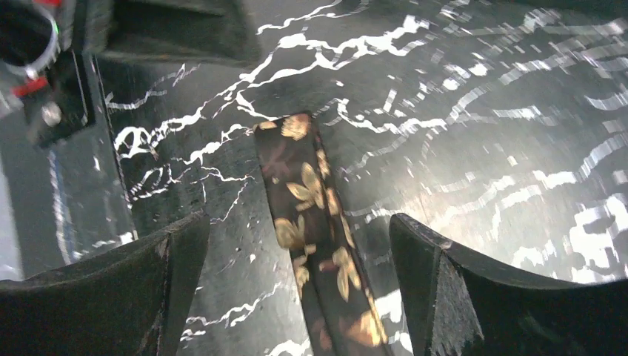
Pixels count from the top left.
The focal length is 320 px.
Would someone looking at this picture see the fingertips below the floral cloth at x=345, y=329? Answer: No.
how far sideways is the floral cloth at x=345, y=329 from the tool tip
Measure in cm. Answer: Right by 2.8 centimetres.
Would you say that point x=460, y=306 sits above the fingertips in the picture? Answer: No.
